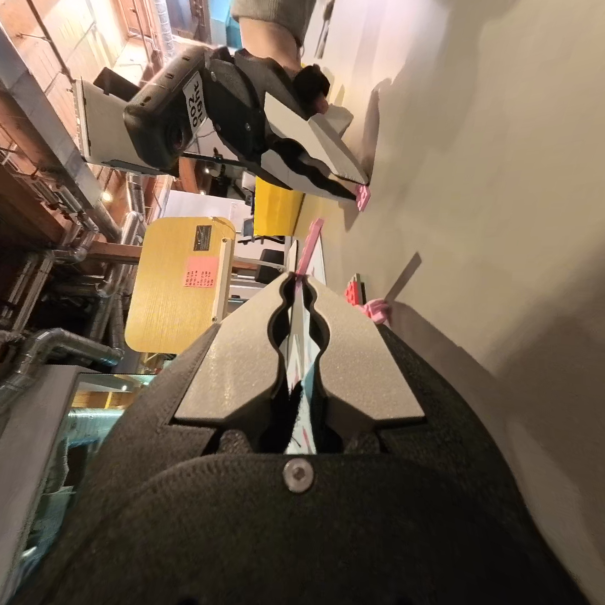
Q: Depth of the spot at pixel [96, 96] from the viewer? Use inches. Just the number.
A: 28.3
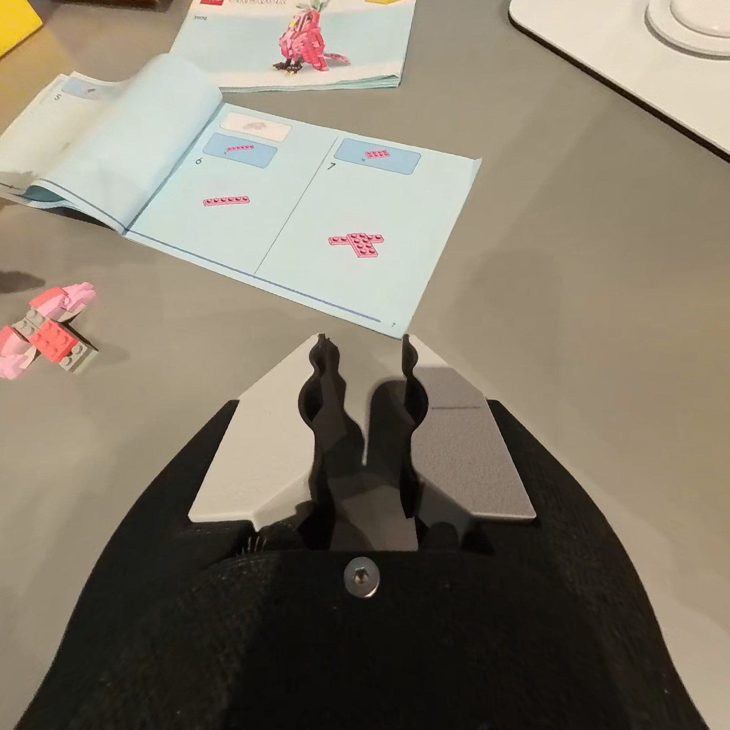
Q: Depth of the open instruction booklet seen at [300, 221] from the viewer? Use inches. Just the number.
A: 7.4
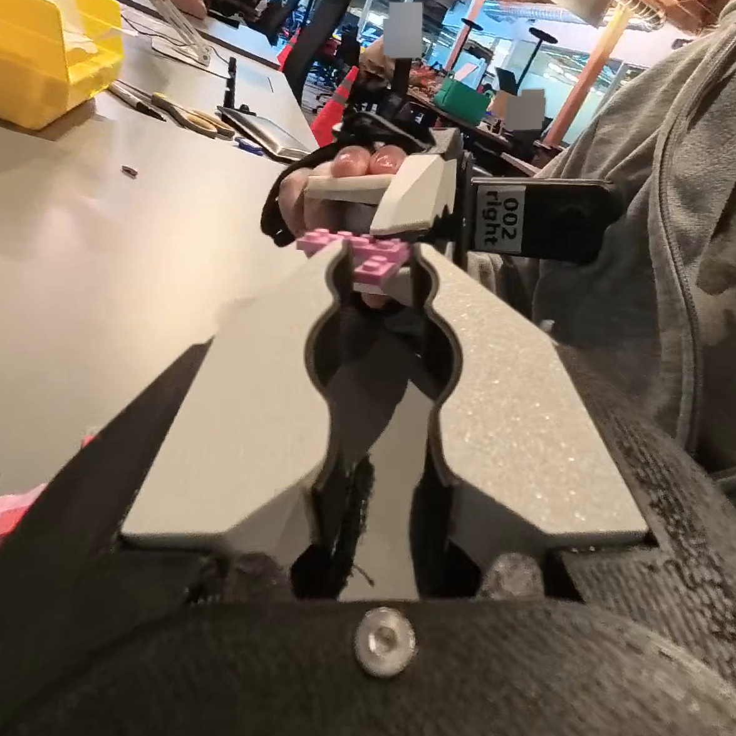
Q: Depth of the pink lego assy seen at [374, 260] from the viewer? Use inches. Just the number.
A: 5.8
